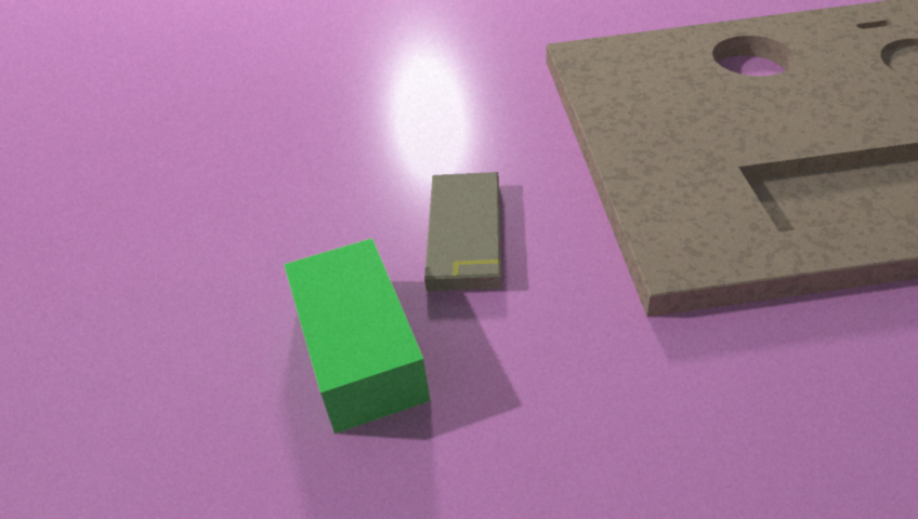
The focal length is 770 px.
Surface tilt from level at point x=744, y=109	0°
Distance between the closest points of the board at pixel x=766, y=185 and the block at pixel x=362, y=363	3 in
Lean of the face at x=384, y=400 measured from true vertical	0°
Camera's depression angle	44°
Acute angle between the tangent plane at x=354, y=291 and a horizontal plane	0°
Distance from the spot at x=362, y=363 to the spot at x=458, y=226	3 in
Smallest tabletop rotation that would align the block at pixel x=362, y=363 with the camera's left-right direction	70°
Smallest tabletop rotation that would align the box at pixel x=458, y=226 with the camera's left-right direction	89°
